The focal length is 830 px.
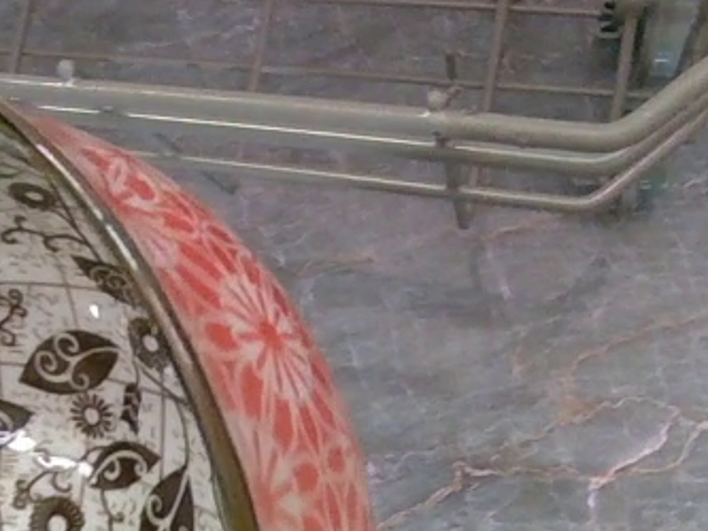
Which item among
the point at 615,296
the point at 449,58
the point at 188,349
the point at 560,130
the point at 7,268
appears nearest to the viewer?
the point at 188,349

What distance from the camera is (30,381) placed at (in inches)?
5.59

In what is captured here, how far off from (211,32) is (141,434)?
0.874 feet

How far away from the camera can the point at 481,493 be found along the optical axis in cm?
31.0

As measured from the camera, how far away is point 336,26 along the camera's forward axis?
0.356 metres

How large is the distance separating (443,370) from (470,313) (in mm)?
24

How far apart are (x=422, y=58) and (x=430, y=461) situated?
0.530 ft

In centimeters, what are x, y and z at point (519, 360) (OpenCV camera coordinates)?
(6.2, 3.6, 31.7)

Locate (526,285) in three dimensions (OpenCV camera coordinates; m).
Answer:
(0.064, 0.008, 0.322)

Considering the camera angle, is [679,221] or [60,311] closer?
[60,311]

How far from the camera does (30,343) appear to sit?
0.140 meters

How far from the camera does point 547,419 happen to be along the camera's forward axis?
0.311 m

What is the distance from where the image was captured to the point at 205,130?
7.55 inches

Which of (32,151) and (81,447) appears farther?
(81,447)

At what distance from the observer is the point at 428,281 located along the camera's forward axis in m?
0.329

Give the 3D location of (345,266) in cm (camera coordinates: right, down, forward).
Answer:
(-0.4, 0.1, 33.6)

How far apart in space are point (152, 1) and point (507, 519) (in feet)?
0.880

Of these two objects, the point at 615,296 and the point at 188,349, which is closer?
the point at 188,349

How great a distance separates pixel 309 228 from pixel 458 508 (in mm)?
124

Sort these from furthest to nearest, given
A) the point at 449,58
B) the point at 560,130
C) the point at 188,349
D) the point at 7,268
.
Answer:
1. the point at 449,58
2. the point at 560,130
3. the point at 7,268
4. the point at 188,349

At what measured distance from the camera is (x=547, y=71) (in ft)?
1.103

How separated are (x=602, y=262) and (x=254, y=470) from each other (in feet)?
0.850

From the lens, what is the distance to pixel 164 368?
13.1 cm
